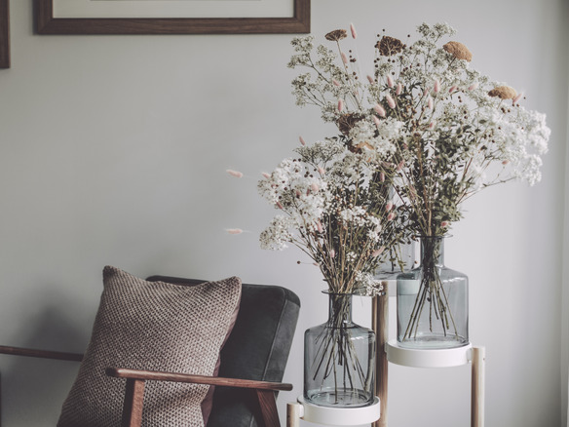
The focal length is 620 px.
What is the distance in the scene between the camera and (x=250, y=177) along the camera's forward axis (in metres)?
2.23

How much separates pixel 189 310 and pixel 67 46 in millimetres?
1133

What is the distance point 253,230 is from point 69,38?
3.18 ft

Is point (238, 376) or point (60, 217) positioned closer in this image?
point (238, 376)

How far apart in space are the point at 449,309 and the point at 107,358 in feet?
3.09

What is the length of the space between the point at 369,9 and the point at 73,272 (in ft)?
4.73

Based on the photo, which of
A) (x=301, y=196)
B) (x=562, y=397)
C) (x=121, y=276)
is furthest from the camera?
(x=562, y=397)

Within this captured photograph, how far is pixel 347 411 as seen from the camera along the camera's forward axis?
1.55 m

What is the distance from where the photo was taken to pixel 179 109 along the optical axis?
7.29ft

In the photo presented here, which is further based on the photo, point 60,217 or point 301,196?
point 60,217

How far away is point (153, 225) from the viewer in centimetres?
224

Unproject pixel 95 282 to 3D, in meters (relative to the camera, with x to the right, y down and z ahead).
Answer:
(-0.70, 0.25, 2.25)

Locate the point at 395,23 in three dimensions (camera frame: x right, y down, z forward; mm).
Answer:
(395, -679, 2228)

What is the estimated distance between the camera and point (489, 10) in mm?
2253

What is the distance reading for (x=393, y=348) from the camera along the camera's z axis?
167cm

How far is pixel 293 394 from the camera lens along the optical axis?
229cm

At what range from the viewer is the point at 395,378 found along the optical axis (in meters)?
2.28

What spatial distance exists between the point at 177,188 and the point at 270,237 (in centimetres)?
80

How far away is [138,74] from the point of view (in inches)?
87.2

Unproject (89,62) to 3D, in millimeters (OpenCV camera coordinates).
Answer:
(-711, -548, 2209)

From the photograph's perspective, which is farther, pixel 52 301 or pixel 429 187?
pixel 52 301

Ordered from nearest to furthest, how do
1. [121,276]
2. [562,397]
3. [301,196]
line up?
[301,196] < [121,276] < [562,397]

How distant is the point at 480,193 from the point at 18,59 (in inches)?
69.0
